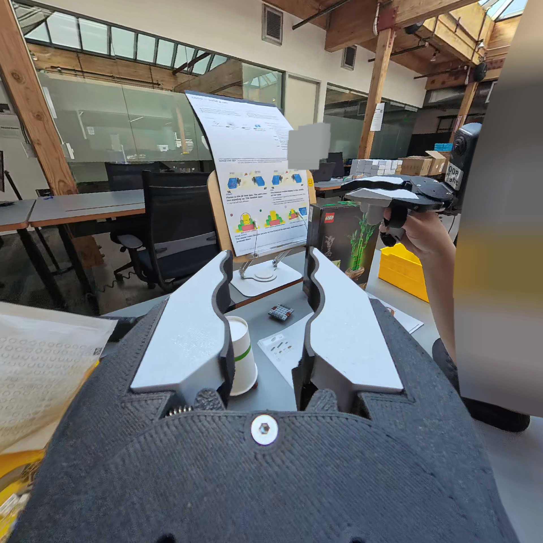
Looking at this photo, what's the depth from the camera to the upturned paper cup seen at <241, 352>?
14.4 in

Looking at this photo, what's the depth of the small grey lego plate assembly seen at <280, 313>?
22.8 in

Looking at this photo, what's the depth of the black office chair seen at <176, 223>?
51.0 in

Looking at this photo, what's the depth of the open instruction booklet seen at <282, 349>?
19.6 in

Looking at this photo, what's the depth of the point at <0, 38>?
63.5 in

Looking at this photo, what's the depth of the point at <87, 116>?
120.8 in

